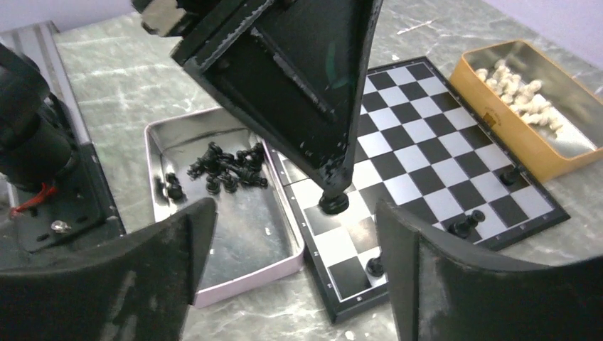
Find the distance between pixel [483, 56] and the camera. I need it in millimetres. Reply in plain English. The depth is 437 millimetres.
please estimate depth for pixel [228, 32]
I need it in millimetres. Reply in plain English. Somewhere near 90 millimetres.
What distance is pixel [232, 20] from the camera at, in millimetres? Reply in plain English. Depth: 89 millimetres.
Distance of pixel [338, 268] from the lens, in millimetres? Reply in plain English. 285 millimetres from the camera.
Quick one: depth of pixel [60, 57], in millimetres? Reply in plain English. Roughly 454 millimetres from the viewpoint.
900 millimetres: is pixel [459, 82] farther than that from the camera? no
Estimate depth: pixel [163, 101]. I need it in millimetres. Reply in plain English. Roughly 413 millimetres from the viewpoint.
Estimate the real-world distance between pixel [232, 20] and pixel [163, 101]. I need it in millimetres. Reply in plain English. They're about 369 millimetres apart.
